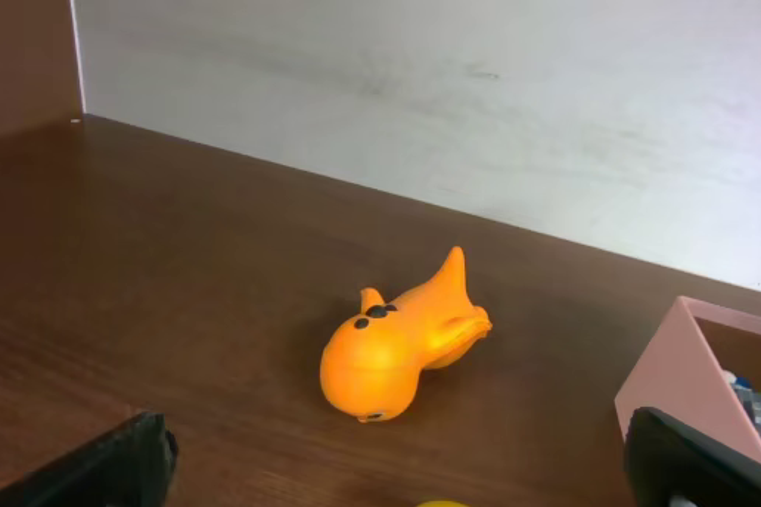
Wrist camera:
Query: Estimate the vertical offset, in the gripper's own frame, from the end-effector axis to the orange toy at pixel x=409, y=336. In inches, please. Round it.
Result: down: 4
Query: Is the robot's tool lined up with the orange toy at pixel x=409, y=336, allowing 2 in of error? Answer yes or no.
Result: No
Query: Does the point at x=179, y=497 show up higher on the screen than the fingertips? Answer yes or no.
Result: No
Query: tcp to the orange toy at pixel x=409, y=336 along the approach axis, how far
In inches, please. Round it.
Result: 7
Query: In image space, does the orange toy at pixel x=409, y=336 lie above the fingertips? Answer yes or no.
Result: Yes
